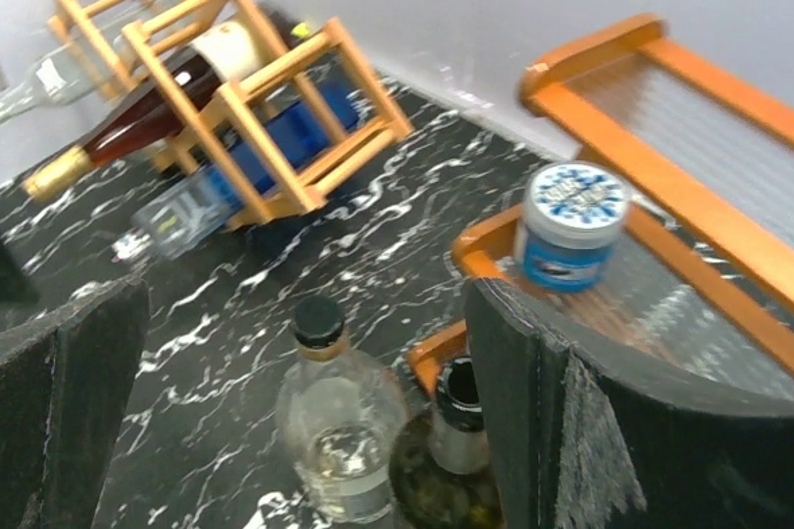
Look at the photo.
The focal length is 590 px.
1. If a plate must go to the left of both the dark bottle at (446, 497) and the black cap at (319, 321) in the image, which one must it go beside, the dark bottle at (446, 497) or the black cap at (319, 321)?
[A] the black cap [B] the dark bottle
[A]
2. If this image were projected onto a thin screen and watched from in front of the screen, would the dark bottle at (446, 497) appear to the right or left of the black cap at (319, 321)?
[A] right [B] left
[A]
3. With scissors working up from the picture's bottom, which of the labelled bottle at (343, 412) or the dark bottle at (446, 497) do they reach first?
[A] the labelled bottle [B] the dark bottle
[B]
